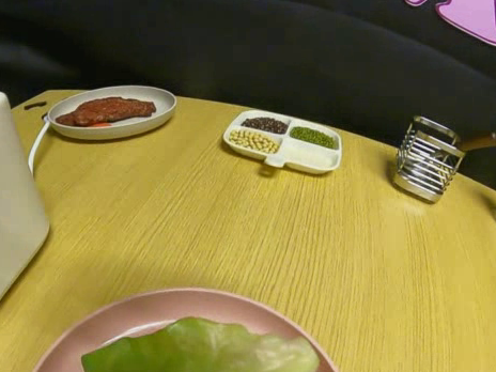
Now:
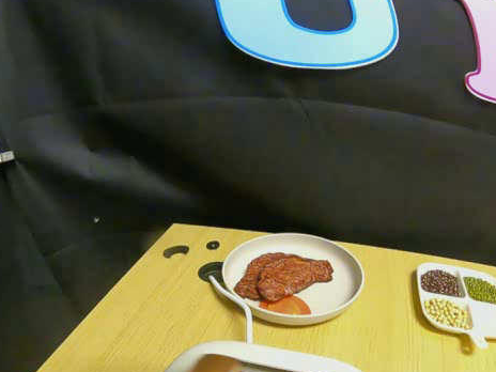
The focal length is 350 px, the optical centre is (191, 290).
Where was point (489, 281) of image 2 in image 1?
[326, 133]
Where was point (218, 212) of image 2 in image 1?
[87, 79]
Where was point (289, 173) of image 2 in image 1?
[143, 43]
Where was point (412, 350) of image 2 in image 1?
[198, 163]
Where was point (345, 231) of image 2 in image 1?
[199, 91]
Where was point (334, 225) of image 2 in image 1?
[184, 87]
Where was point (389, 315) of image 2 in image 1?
[191, 139]
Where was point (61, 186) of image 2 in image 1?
out of view
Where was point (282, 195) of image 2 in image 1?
[137, 62]
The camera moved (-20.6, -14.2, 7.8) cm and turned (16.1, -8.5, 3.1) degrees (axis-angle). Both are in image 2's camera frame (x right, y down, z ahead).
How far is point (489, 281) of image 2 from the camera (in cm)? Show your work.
Match in image 1: (326, 133)
Lens distortion: too large to triangulate
Depth: about 41.4 cm
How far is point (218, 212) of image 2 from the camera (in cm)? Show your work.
Match in image 1: (87, 79)
Lens distortion: too large to triangulate
Depth: about 69.4 cm
